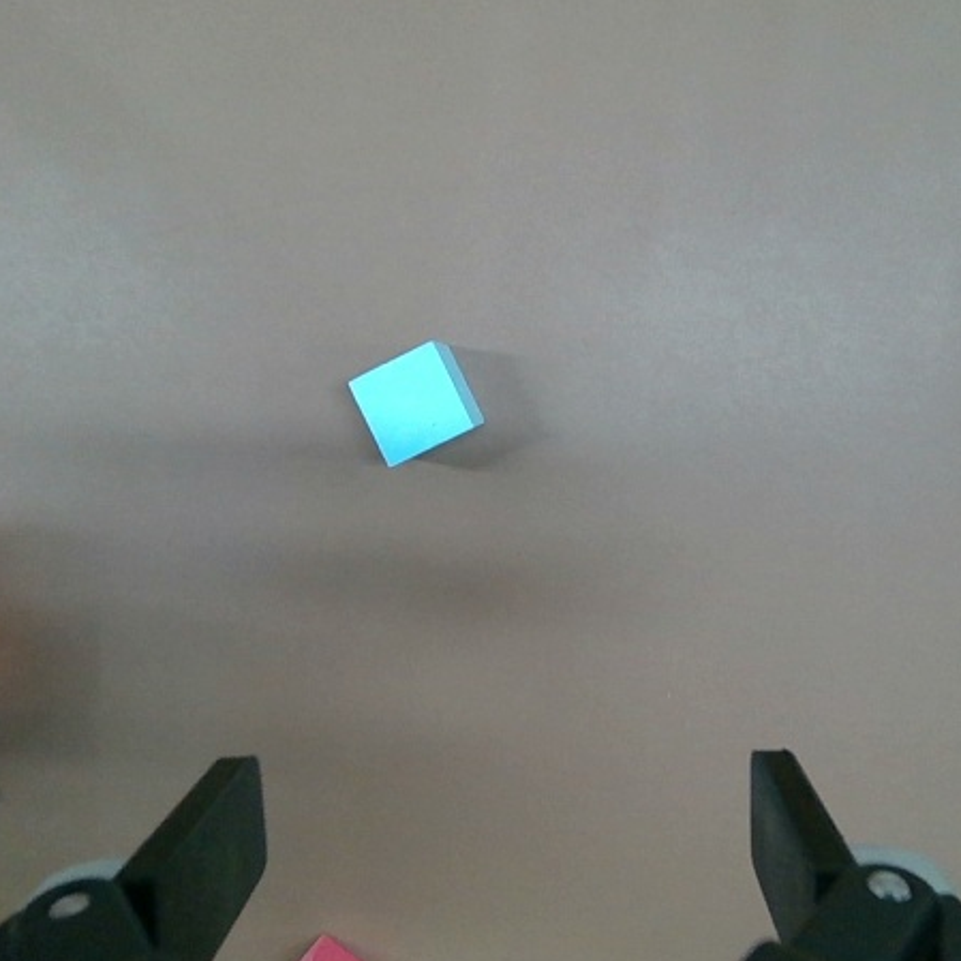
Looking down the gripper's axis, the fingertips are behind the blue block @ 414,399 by 352 mm.
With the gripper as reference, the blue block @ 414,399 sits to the left.
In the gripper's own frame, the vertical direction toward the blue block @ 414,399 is up.
